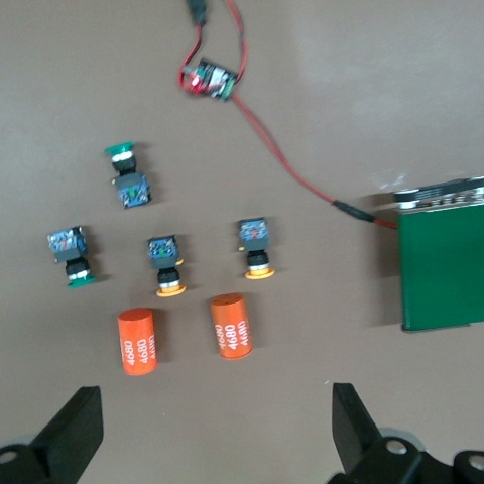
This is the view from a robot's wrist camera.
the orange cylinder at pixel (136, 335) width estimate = 1.8 inches
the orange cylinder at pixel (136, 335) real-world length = 3.5 inches
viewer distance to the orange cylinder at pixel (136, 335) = 20.4 inches
